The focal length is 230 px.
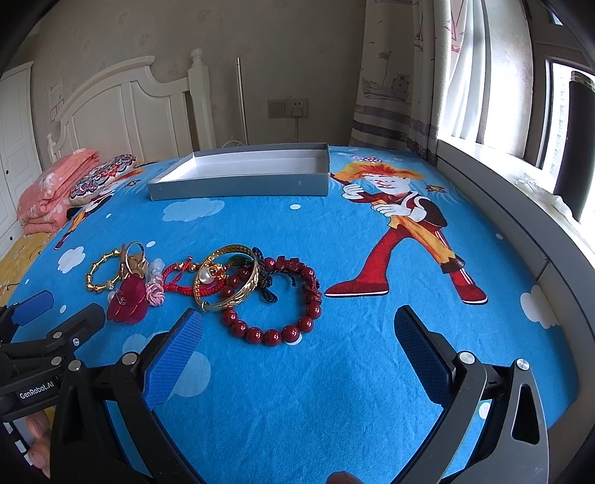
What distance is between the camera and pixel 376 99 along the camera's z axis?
0.57m

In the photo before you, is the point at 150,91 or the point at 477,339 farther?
the point at 150,91

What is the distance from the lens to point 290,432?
9.5 cm

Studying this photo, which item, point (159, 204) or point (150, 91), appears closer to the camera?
point (159, 204)

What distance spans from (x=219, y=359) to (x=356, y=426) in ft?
0.31

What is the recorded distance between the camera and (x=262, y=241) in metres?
0.23

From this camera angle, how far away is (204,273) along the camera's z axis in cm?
17.6

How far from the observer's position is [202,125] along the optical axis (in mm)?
854

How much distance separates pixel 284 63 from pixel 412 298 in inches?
39.53

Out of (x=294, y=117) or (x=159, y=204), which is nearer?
(x=159, y=204)

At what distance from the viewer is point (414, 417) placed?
3.66 inches

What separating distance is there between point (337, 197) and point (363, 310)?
0.582ft

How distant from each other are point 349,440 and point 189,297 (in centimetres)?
15.8

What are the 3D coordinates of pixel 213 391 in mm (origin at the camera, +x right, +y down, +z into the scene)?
(-53, 89, 113)

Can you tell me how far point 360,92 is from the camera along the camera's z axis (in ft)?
2.03

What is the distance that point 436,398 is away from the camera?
2.29 inches

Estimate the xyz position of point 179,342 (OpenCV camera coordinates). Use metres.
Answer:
(-0.052, 0.041, 0.083)
